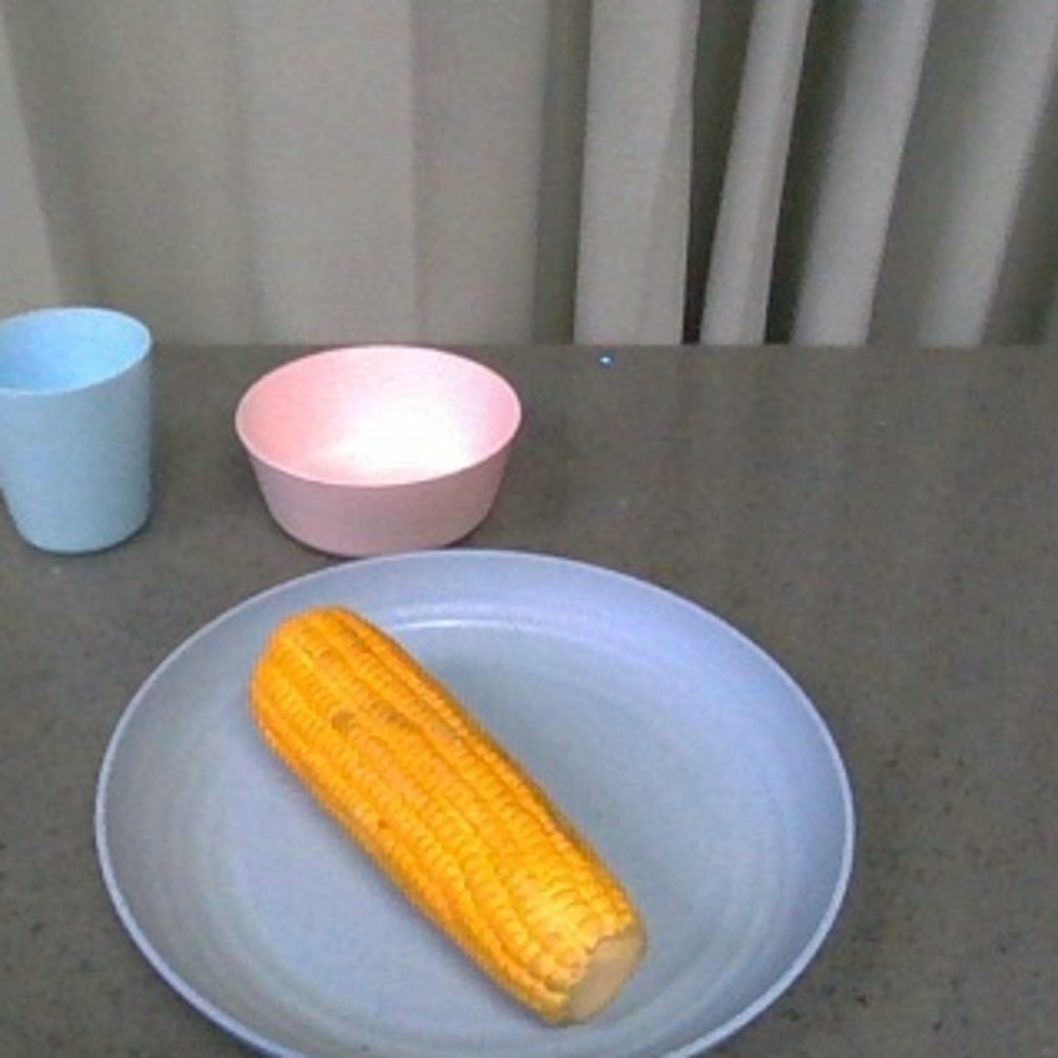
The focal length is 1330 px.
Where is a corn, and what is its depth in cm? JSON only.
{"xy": [389, 751], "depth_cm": 38.3}
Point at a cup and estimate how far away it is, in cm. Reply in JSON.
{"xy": [14, 366], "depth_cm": 54.6}
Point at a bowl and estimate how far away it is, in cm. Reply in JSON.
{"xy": [376, 442], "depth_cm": 60.1}
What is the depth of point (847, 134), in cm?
64.4
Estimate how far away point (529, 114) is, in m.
0.669
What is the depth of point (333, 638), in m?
0.420
